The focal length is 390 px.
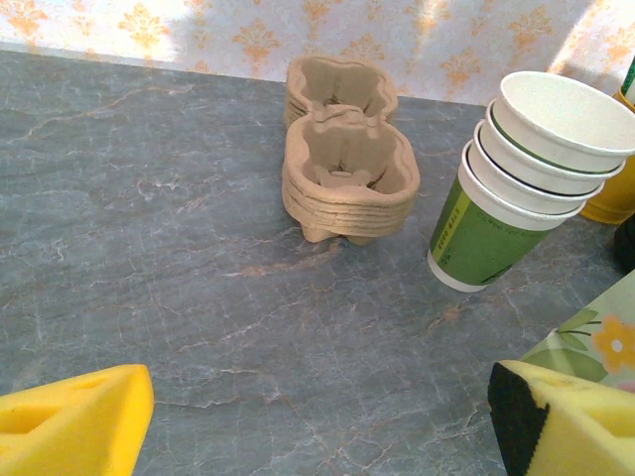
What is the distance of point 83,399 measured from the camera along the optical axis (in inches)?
2.88

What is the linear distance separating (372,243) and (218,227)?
5.48 inches

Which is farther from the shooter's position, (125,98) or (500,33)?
(500,33)

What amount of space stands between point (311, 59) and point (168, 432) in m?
0.35

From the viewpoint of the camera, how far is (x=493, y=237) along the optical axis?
0.27m

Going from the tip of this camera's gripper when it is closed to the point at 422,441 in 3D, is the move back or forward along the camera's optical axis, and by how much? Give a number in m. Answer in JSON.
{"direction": "forward", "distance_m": 0.160}

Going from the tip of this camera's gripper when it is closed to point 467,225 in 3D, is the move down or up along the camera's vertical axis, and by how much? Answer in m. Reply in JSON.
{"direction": "up", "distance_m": 0.044}

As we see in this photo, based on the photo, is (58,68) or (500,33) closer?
(58,68)

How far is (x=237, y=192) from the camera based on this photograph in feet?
1.23

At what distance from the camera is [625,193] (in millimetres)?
395

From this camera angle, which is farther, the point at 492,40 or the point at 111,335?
the point at 492,40

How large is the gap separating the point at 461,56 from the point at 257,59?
0.923ft

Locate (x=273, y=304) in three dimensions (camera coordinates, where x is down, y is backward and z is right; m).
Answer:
(0.051, -0.303, -0.031)

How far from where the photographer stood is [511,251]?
0.923 ft

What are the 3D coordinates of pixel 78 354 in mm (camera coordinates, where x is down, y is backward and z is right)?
(77, -258, -156)

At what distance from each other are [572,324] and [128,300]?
0.987 ft

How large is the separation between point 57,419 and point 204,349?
8.42 inches

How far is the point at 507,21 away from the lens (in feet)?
1.65

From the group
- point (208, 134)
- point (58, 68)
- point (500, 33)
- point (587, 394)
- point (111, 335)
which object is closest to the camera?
point (587, 394)

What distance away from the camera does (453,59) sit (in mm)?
537

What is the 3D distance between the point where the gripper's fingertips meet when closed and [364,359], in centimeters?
20.2

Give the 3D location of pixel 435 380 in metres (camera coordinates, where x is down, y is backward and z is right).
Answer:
(0.103, -0.282, 0.089)

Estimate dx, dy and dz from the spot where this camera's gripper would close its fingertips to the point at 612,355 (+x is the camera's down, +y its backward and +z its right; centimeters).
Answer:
(2.8, -11.6, 16.1)

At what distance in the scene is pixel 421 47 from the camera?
1.718 ft

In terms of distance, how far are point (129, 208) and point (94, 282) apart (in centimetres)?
7.8

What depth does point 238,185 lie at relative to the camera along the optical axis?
0.38m

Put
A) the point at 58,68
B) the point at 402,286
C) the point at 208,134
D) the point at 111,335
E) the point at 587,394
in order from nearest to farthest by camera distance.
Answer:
the point at 587,394 < the point at 111,335 < the point at 402,286 < the point at 208,134 < the point at 58,68
